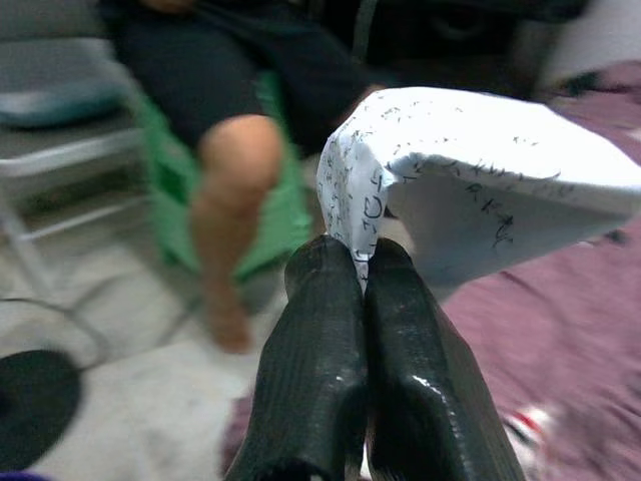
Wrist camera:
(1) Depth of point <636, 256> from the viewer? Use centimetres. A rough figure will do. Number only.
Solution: 61
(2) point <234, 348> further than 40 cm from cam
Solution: Yes
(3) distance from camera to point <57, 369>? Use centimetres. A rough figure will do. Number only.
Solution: 89
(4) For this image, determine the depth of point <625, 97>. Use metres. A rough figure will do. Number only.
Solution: 1.05
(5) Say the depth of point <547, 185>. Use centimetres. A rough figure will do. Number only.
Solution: 7
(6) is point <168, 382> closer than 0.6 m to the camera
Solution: No
